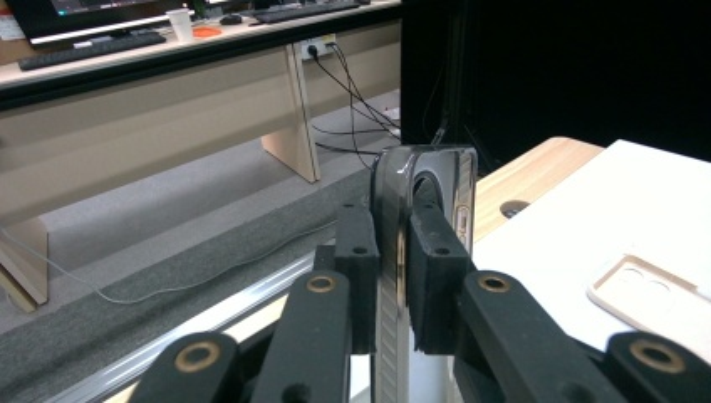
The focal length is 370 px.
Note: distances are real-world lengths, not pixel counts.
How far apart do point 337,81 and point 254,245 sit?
804 millimetres

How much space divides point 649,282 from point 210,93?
55.59 inches

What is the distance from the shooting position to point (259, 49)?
98.9 centimetres

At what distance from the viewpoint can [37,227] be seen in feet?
5.242

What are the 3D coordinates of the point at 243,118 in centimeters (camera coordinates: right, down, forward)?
(-45.8, -34.4, 149.6)

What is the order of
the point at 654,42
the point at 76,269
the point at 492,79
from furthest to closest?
1. the point at 76,269
2. the point at 492,79
3. the point at 654,42

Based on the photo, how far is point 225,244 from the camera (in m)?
1.522

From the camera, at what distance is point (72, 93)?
74.7 centimetres

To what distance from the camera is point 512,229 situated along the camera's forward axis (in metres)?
0.433

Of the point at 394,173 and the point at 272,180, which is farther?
the point at 272,180

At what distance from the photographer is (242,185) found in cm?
189.0

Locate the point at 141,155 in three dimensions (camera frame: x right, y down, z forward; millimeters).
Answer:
(-790, -172, 1338)

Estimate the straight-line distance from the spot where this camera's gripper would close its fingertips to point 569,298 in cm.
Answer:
31.6

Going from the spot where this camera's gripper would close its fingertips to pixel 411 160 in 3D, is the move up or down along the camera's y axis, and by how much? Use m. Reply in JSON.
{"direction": "up", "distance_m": 0.019}

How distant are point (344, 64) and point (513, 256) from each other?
1.369 metres

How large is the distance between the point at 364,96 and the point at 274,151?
2.080 ft

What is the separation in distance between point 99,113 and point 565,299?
1414 millimetres

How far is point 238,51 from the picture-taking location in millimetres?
953

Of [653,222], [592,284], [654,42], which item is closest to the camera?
[592,284]

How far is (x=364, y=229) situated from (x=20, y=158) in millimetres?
1494

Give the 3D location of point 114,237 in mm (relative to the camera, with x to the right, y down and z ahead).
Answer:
(-1082, 160, 1627)

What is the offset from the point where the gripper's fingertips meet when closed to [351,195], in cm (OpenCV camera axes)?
(-2.8, -3.7, 160.7)

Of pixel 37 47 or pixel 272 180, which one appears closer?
pixel 37 47

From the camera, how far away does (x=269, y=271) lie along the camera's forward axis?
1.379m

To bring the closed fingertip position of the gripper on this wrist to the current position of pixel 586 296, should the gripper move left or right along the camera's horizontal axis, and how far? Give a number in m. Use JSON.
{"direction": "right", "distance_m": 0.212}

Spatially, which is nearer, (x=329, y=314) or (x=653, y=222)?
(x=329, y=314)

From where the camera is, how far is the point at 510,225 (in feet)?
1.440
